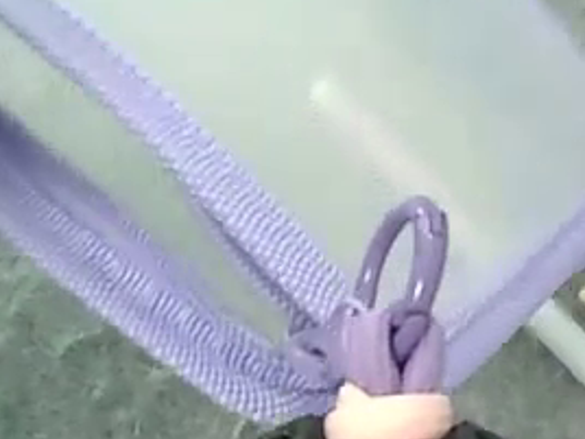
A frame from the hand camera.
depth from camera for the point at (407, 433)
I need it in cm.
About 12.9 cm
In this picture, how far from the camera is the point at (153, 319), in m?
About 0.175 m
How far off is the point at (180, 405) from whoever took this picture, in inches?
About 12.3 in
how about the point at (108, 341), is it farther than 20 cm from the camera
Yes
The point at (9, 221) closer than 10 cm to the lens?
No
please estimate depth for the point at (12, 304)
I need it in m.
About 0.319 m
